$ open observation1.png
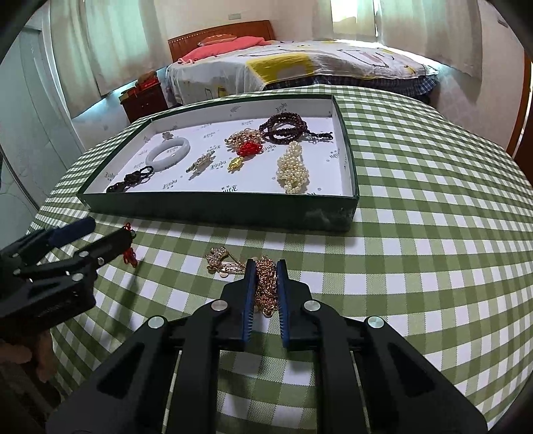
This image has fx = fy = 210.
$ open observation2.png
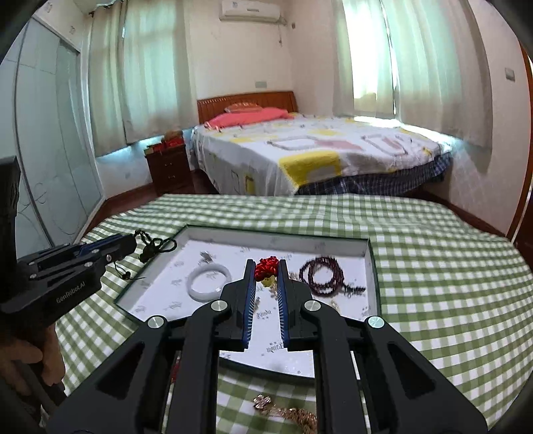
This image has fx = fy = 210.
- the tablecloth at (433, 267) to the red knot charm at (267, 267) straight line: 12.1 inches.
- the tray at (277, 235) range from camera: 13.0 inches.
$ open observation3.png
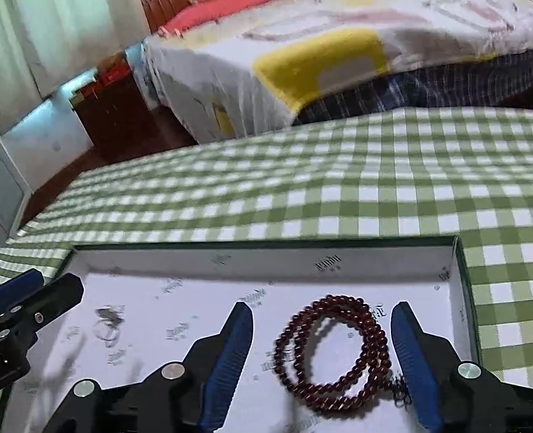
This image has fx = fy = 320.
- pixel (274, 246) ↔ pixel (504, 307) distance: 5.8 inches.
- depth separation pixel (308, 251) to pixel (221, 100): 15.9 inches.
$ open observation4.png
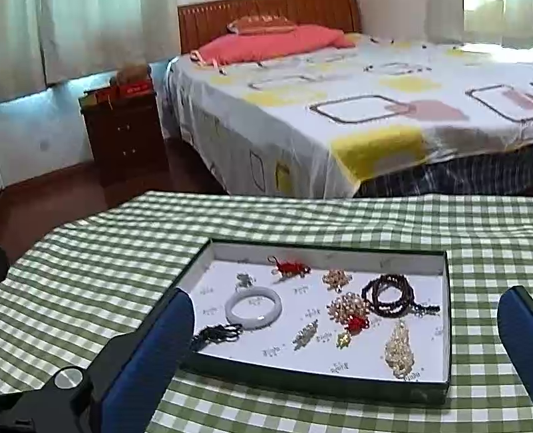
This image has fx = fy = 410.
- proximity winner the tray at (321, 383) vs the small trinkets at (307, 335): The tray.
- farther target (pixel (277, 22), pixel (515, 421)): Pixel (277, 22).
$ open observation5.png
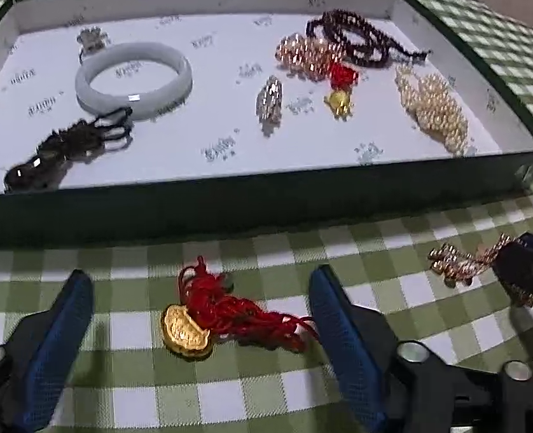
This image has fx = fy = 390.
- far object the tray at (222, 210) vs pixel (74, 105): Pixel (74, 105).
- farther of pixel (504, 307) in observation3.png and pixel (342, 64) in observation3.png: Pixel (342, 64) in observation3.png.
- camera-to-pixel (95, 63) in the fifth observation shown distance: 8.3 inches.
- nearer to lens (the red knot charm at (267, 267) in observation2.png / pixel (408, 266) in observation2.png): The red knot charm at (267, 267) in observation2.png.
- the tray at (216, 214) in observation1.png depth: 6.1 inches.
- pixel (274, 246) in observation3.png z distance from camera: 7.7 inches.
